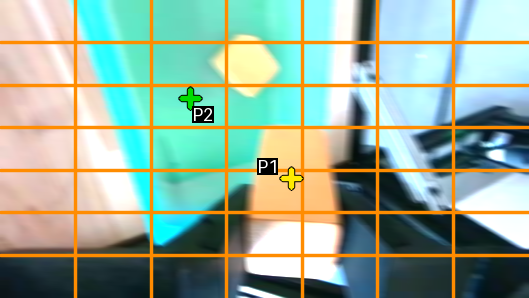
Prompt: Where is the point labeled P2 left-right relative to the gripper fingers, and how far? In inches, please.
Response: Left by 2.7 inches.

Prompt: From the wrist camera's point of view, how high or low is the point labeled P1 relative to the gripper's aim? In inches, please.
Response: Up by 0.5 inches.

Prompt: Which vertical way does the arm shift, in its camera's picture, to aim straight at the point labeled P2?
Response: Up.

